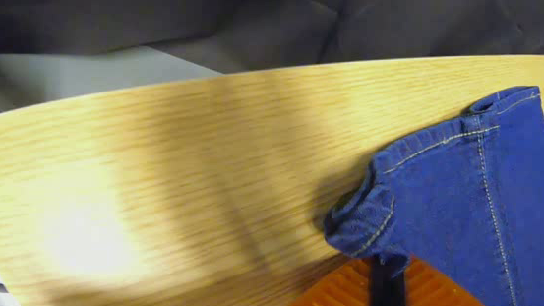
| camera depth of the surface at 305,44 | 75.2 centimetres |
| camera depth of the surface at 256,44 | 81.5 centimetres |
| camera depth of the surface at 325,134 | 15.7 centimetres |
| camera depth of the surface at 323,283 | 11.4 centimetres |
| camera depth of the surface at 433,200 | 16.7 centimetres |
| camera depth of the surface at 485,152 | 19.4 centimetres |
